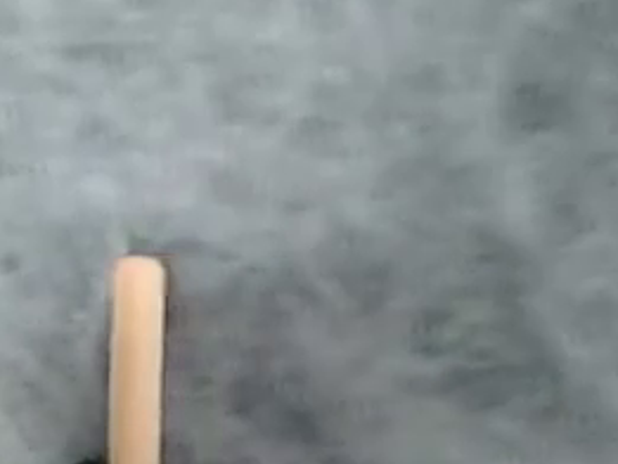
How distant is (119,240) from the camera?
12.0cm

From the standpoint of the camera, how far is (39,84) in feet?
0.393

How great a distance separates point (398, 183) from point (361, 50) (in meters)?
0.015

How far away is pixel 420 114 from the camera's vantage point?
0.122 metres

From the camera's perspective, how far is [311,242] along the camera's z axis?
0.121 m

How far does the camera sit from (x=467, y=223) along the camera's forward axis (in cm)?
12.1

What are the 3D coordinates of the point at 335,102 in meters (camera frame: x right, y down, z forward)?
(0.003, -0.014, 0.121)

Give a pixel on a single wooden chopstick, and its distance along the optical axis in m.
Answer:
(131, 332), 0.118 m

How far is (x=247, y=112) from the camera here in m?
0.121

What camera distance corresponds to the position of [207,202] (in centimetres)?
12.0

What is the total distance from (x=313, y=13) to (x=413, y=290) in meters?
0.033

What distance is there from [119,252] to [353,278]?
1.05 inches

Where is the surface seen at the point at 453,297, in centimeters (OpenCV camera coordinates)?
(1.6, 0.7, 12.1)

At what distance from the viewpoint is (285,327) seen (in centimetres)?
12.0
